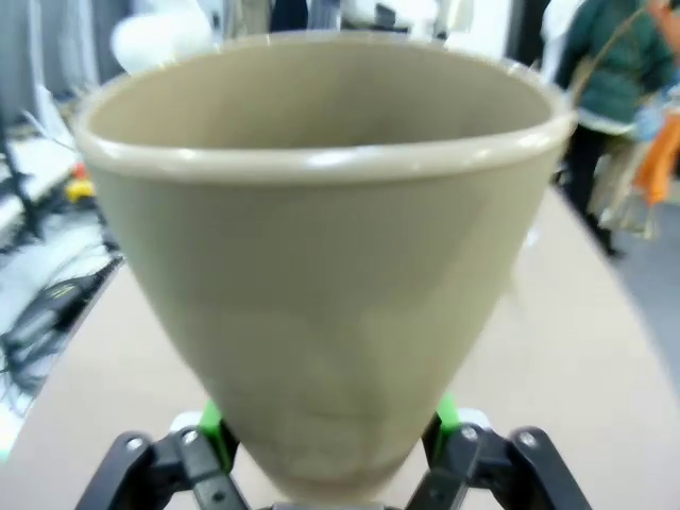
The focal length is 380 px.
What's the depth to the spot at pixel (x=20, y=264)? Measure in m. Maybe 0.605m.
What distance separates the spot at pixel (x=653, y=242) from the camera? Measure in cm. Around 208.6cm.
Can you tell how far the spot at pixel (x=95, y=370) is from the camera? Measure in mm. About 279mm from the camera.
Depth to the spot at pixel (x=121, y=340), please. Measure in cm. Somewhere near 30.7cm.
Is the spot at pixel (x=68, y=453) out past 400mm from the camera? nope
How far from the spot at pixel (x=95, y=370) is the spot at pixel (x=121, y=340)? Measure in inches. 1.5in or so.
